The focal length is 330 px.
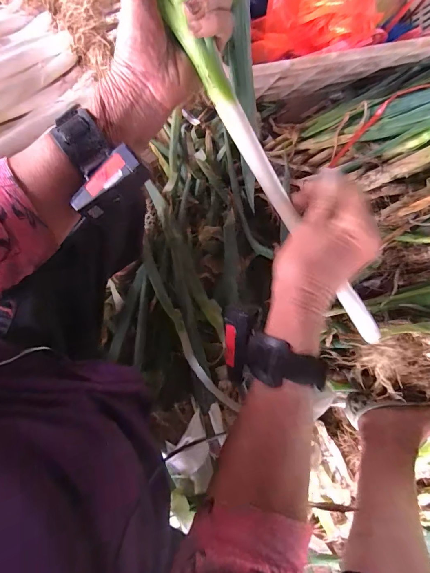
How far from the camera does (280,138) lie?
2.460ft

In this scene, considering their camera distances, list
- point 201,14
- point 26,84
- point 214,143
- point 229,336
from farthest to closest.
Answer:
1. point 214,143
2. point 26,84
3. point 229,336
4. point 201,14

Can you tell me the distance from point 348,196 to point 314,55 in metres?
0.453

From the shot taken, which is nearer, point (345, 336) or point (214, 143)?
point (345, 336)

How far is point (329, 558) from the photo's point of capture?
2.343 feet

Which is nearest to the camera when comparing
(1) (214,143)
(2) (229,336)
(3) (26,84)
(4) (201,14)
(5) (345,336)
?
(4) (201,14)

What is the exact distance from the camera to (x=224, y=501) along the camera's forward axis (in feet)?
0.832

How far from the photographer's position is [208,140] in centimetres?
78.3

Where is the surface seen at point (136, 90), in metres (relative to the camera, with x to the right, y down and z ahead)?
(-0.067, -0.168, 0.260)

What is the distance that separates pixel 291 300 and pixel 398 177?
0.545m

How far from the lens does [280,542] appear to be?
0.236m

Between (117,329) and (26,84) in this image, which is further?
(117,329)

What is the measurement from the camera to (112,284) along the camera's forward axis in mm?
662

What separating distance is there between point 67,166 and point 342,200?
0.760 ft

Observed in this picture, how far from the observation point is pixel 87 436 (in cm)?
35.8

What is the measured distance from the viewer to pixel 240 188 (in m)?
0.755

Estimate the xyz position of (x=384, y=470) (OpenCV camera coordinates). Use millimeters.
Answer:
(261, 282, 546)

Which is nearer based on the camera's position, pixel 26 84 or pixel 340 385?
pixel 26 84

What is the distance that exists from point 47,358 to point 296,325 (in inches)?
10.58

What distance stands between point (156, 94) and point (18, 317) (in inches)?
10.00

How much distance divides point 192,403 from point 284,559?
373 millimetres

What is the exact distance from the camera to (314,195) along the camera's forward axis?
282 millimetres

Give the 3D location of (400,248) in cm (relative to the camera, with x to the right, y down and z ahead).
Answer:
(34.8, -7.6, 62.1)
